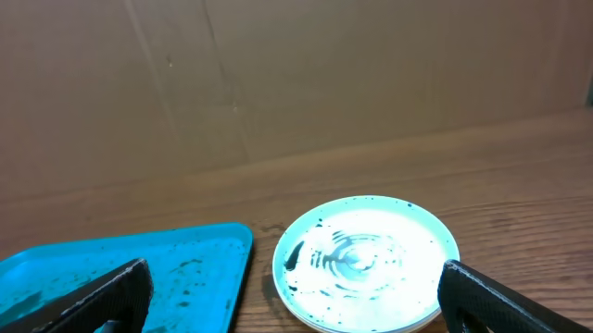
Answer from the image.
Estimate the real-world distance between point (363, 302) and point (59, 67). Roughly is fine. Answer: About 68 centimeters apart.
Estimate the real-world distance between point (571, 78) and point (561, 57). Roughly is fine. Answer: About 4 centimeters apart.
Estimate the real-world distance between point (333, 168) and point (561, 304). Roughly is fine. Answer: About 35 centimeters apart.
